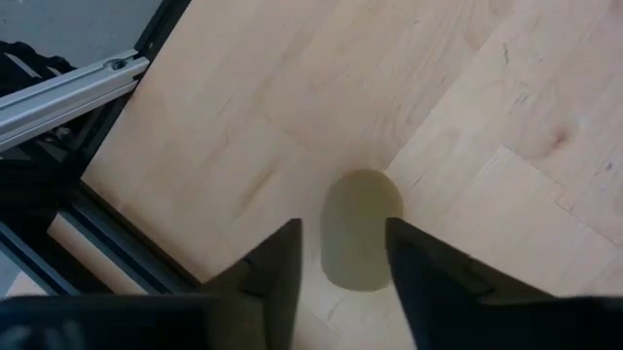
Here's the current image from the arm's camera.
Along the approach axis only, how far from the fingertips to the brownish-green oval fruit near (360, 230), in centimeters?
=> About 6.3 cm.
